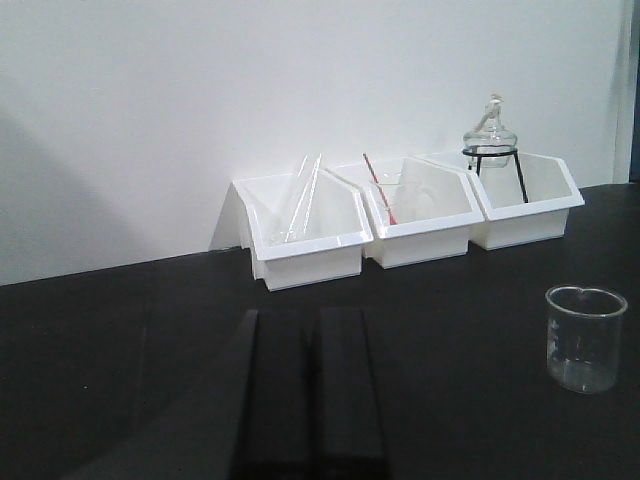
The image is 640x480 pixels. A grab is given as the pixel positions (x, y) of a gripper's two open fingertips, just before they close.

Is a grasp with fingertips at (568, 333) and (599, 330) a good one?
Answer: No

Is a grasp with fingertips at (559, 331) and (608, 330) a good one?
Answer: No

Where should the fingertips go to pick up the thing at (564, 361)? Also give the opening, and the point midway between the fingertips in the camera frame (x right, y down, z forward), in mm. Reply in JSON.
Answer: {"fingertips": [[529, 323], [639, 340]], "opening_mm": 79, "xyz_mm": [224, 93, 408]}

